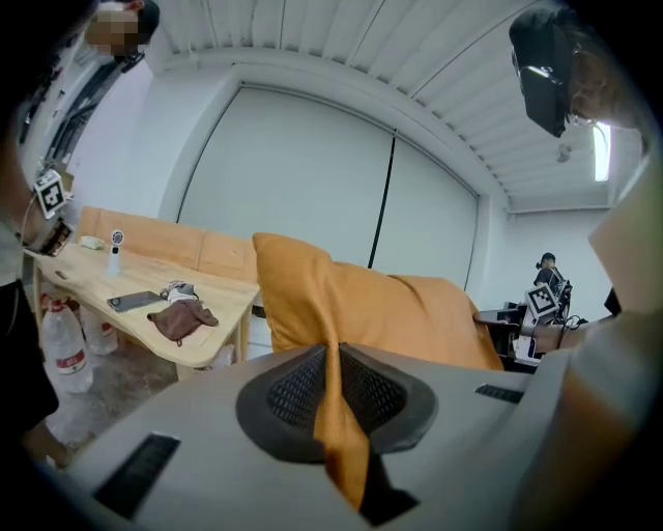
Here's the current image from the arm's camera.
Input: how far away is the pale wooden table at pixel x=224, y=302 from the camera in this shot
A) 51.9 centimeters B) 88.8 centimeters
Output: A)
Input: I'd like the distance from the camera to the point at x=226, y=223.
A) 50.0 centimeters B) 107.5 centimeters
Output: B)
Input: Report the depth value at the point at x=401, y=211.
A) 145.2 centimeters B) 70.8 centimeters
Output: A)
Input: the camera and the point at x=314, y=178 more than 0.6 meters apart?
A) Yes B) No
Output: A)
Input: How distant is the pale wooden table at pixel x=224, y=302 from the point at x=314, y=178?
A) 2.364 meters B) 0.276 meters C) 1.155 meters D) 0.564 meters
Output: C)
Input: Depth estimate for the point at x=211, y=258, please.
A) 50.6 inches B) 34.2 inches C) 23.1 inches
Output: B)
